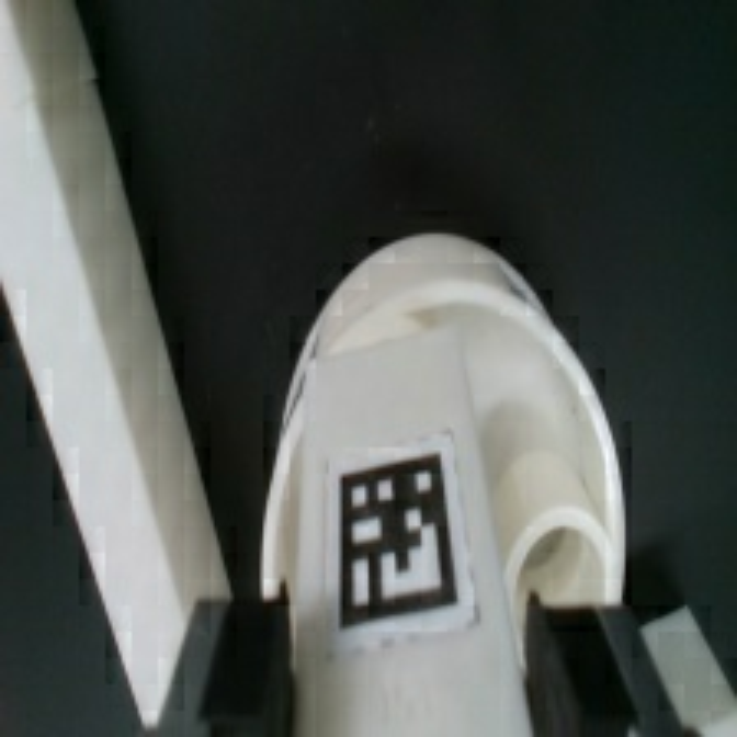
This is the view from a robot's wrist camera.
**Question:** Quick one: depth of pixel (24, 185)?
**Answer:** 0.121 metres.

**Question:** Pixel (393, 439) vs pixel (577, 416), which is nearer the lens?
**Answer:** Pixel (393, 439).

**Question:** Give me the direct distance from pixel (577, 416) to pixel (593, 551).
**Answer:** 0.022 metres.

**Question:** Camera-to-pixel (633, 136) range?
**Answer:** 0.150 metres.

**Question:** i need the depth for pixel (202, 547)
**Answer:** 0.161 metres.

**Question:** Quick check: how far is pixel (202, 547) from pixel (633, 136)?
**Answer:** 0.145 metres.

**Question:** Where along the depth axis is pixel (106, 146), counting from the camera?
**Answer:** 0.145 metres.

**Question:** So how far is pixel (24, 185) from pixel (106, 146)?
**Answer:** 0.027 metres.

